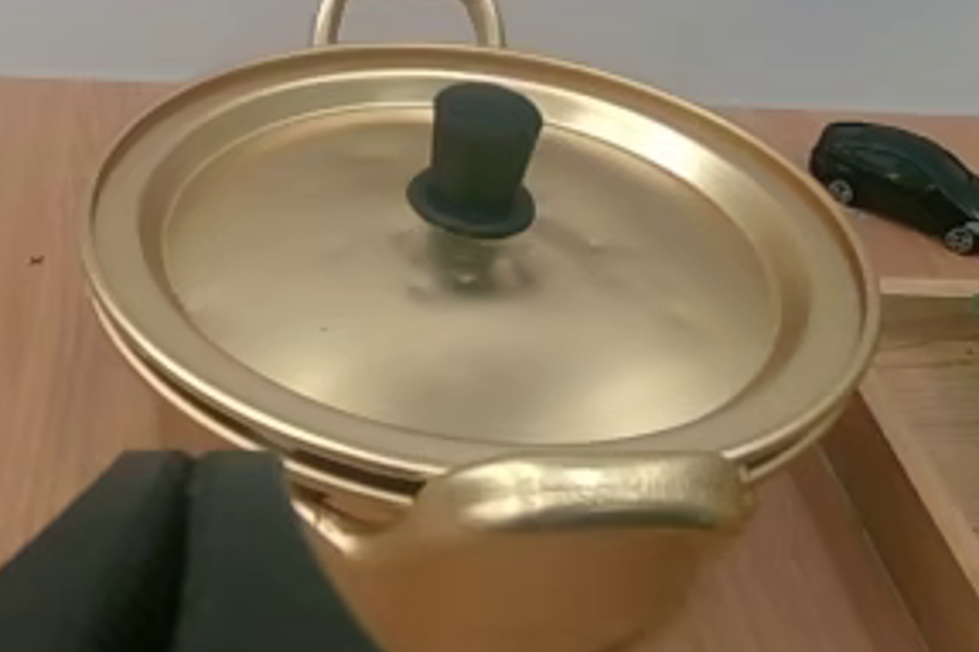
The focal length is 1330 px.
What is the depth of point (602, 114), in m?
0.344
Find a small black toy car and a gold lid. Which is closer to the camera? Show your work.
Small black toy car: at (898, 175), depth ~ 44.2 cm
Gold lid: at (683, 298), depth ~ 27.3 cm
Comparison: 27.3 < 44.2
Closer to the camera: gold lid
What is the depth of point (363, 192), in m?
0.295
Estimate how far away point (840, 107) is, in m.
0.522
